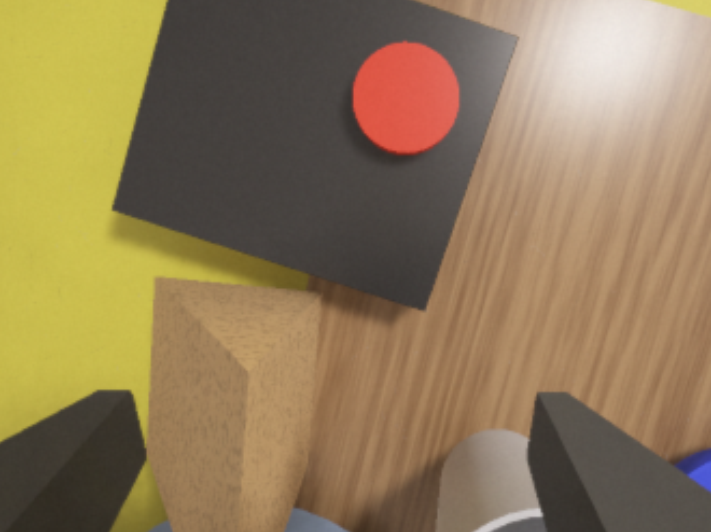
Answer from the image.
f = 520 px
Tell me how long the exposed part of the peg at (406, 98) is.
1 cm

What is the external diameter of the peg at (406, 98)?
4 cm

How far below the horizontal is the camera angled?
82 degrees

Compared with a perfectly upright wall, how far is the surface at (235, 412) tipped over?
35 degrees

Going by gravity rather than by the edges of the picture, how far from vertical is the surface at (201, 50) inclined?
90 degrees

